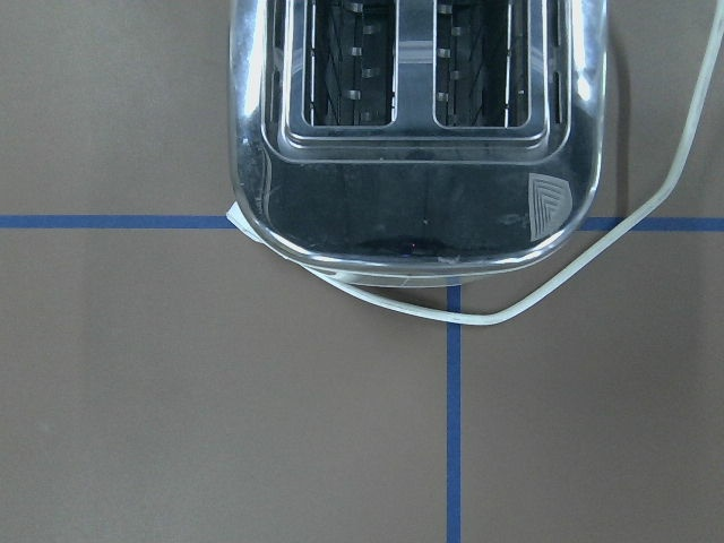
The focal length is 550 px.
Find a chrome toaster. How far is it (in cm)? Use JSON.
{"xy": [419, 126], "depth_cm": 21.8}
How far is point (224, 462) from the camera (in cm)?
39.3
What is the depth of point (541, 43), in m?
0.224
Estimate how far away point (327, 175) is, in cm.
21.8
